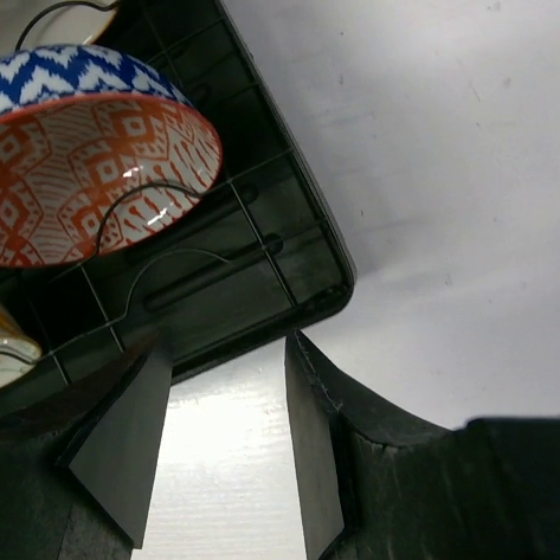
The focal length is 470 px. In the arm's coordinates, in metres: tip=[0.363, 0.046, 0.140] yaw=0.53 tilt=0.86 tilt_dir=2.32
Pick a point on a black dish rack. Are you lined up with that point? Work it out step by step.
Black dish rack: at (287, 275)
Spot straight below the gripper: (279, 311)
Gap right in the image ≈ 0.005 m
Gap up in the image ≈ 0.018 m
Image right, in the arm's axes = (cos(yaw), sin(yaw)) = (cos(0.53), sin(0.53)) = (0.863, 0.506)
Image up, in the arm's axes = (-sin(yaw), cos(yaw)) = (-0.506, 0.863)
Move = gap right × image right + gap up × image up = 0.005 × (0.863, 0.506) + 0.018 × (-0.506, 0.863) = (-0.005, 0.018) m
Goal = tip + move = (0.363, 0.046) + (-0.005, 0.018) = (0.358, 0.064) m
Length of the move = √((-0.005)² + 0.018²) = 0.019 m
Lined up (within 0.02 m)? 0.019 < 0.02, so yes
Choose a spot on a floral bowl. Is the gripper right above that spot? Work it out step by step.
Floral bowl: at (52, 130)
Spot straight below the gripper: (279, 311)
Gap right in the image ≈ -0.092 m
Gap up in the image ≈ 0.083 m
Image right, in the arm's axes = (cos(yaw), sin(yaw)) = (cos(0.53), sin(0.53)) = (0.863, 0.506)
Image up, in the arm's axes = (-sin(yaw), cos(yaw)) = (-0.506, 0.863)
Move = gap right × image right + gap up × image up = -0.092 × (0.863, 0.506) + 0.083 × (-0.506, 0.863) = (-0.121, 0.025) m
Goal = tip + move = (0.363, 0.046) + (-0.121, 0.025) = (0.242, 0.071) m
Length of the move = √((-0.121)² + 0.025²) = 0.124 m
Lined up (within 0.02 m)? 0.124 ≥ 0.02, so no
